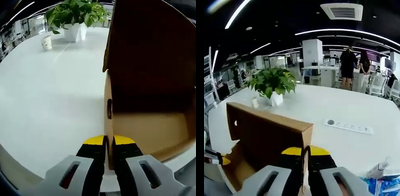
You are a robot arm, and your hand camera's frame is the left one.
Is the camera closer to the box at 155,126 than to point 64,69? Yes.
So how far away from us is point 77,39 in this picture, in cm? Approximately 42 centimetres.
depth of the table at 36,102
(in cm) Approximately 20 centimetres.
